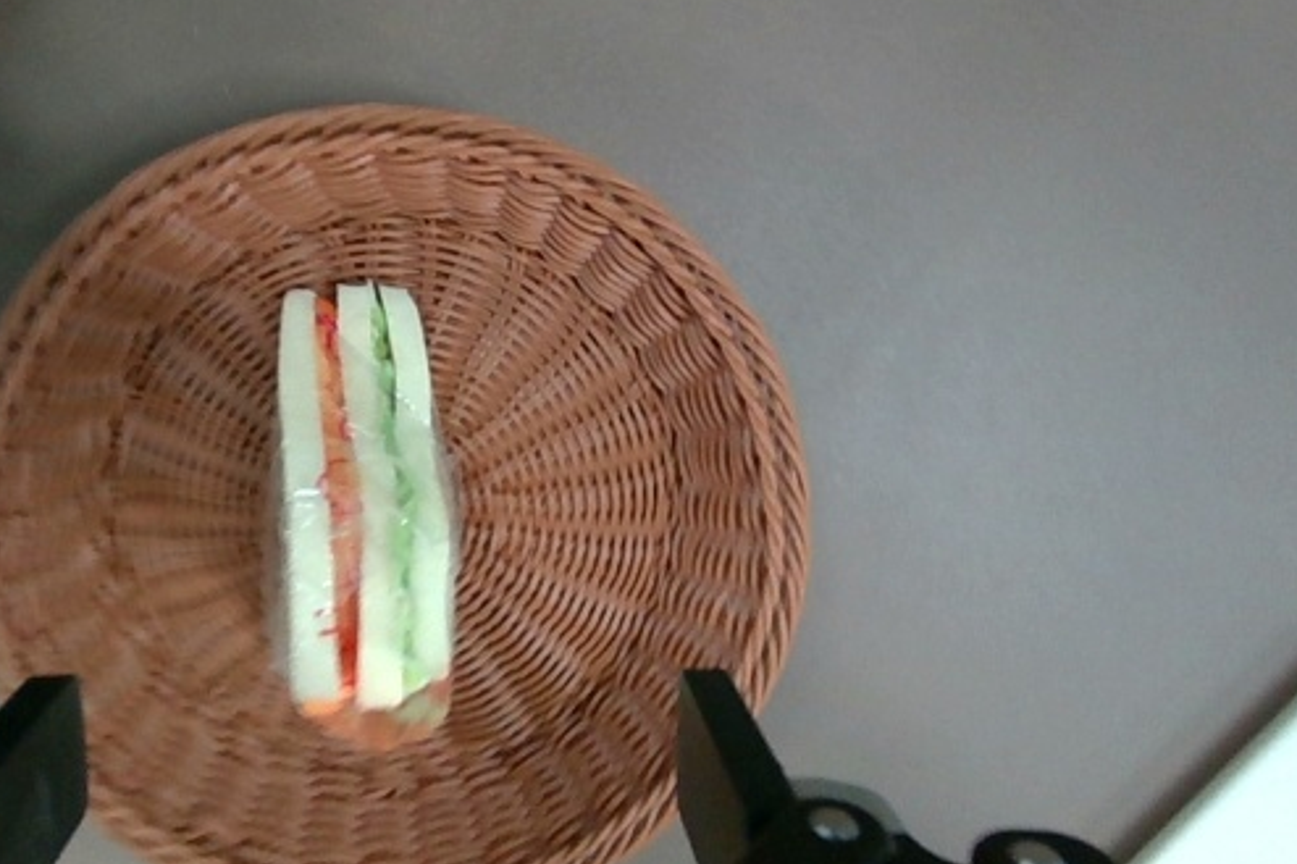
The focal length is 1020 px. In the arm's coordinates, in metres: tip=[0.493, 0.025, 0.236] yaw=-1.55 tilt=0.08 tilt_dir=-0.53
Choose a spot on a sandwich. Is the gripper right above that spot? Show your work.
Sandwich: pixel (363, 508)
Going straight down, the gripper lands at: (458, 433)
Offset right in the image ~ -0.028 m
Offset up in the image ~ -0.009 m
Image right, in the arm's axes = (cos(yaw), sin(yaw)) = (cos(-1.55), sin(-1.55)) = (0.021, -1.000)
Image up, in the arm's axes = (-sin(yaw), cos(yaw)) = (1.000, 0.021)
Move = offset right * image right + offset up * image up = -0.028 * (0.021, -1.000) + (-0.009) * (1.000, 0.021) = (-0.010, 0.028) m
Target = tip + move = (0.493, 0.025) + (-0.010, 0.028) = (0.483, 0.053) m
Length of the move = sqrt((-0.010)**2 + 0.028**2) = 0.030 m
Lined up (within 0.02 m)? 0.030 >= 0.02, so no
